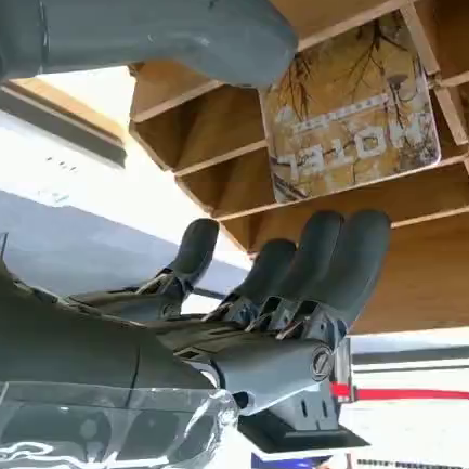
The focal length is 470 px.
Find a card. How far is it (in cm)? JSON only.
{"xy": [352, 108], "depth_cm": 13.6}
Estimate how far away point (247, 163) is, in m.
0.19
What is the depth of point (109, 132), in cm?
31.8
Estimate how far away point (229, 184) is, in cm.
19.2
